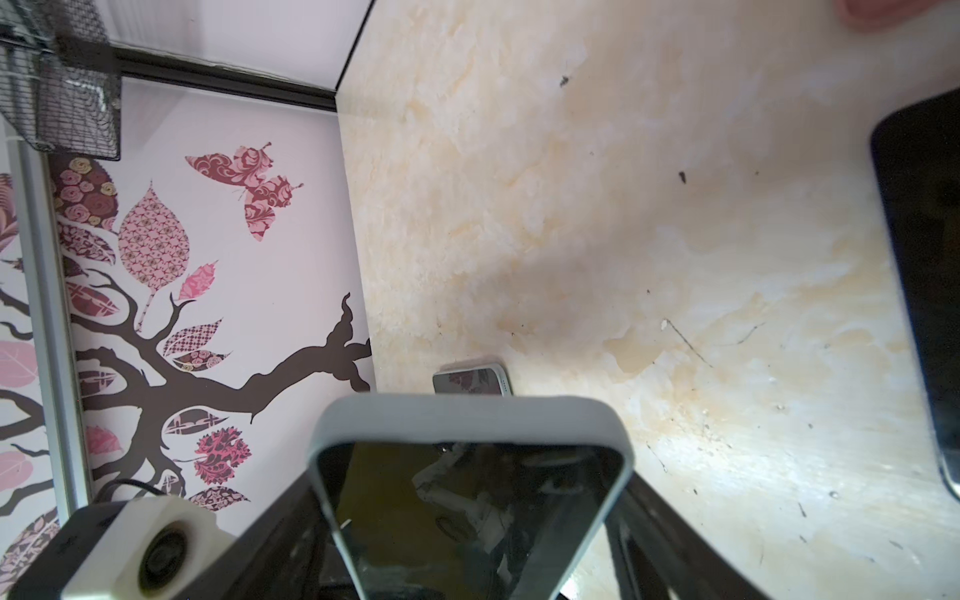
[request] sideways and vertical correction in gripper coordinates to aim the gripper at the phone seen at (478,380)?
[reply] Right: 0.9 centimetres, down: 16.0 centimetres.
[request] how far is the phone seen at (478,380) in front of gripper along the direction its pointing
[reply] 22.5 centimetres.
